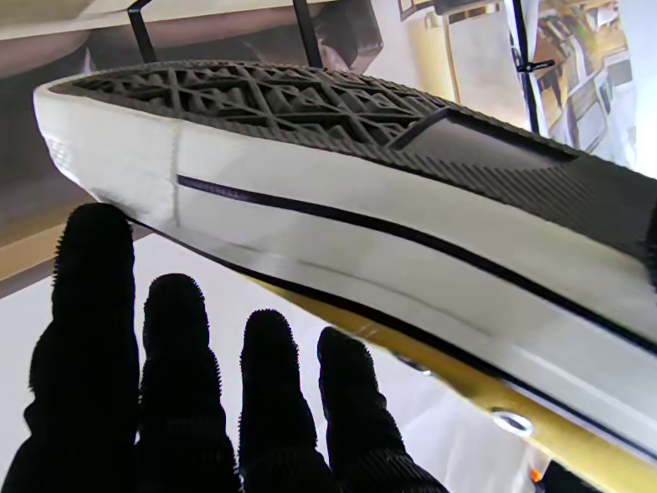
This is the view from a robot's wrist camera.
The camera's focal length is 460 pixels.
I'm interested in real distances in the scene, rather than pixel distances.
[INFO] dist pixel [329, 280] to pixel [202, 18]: 52 cm
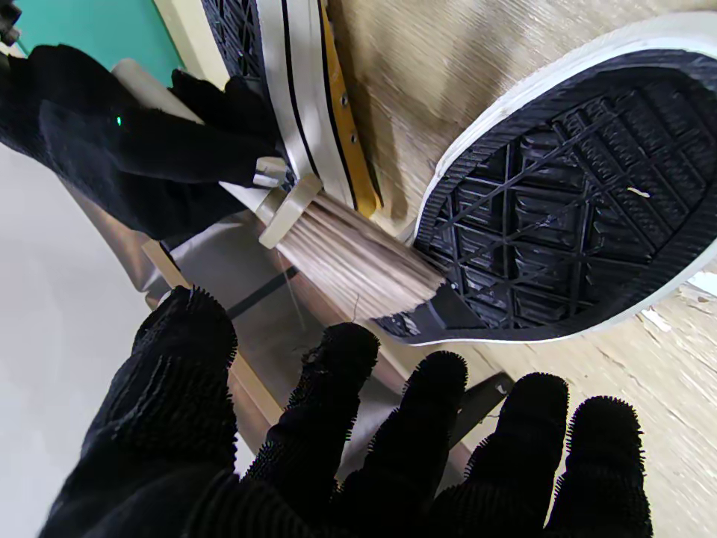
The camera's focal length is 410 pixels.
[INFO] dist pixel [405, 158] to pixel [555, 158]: 14 cm
